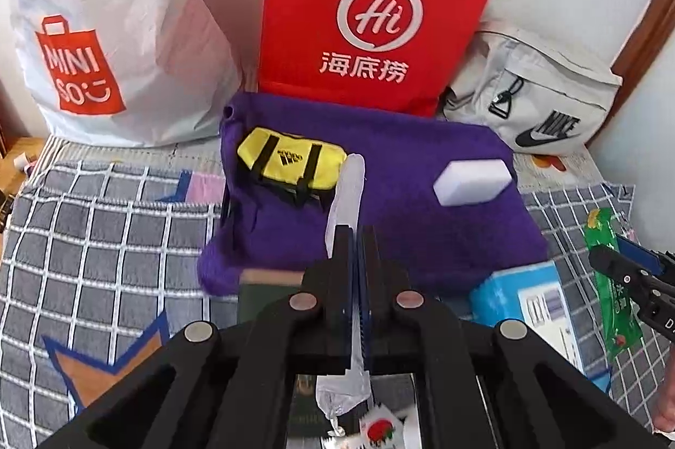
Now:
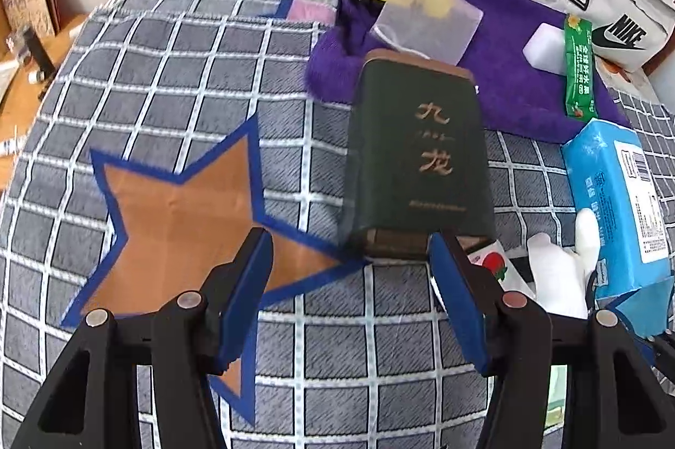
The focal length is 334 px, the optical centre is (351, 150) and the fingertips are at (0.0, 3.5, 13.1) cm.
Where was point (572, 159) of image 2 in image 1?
[478, 307]
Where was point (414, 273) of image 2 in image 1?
[308, 442]
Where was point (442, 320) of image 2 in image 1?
out of view
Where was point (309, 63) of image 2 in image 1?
[201, 264]
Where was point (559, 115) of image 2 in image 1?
[460, 271]
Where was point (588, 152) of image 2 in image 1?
[490, 305]
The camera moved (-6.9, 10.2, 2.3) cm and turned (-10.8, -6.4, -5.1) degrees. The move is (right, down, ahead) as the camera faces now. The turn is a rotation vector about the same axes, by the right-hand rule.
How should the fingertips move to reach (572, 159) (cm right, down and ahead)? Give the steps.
Match in image 1: (478, 307)
Lens distortion: too large to triangulate
Depth by eye ≈ 27.1 cm
Right of the camera ≈ 21.3 cm
Down from the camera ≈ 0.8 cm
Offset = (right, down, depth) - fingertips = (21.3, 0.8, 27.1) - (0.0, 3.5, 13.1) = (21.3, -2.7, 14.0) cm
Between the fingers? no
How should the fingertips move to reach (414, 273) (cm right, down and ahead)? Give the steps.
Match in image 1: (308, 442)
Lens distortion: too large to triangulate
Depth by eye ≈ 20.4 cm
Right of the camera ≈ 4.1 cm
Down from the camera ≈ 8.0 cm
Offset = (right, down, depth) - fingertips = (4.1, 8.0, 20.4) - (0.0, 3.5, 13.1) = (4.1, 4.5, 7.3) cm
Between the fingers? no
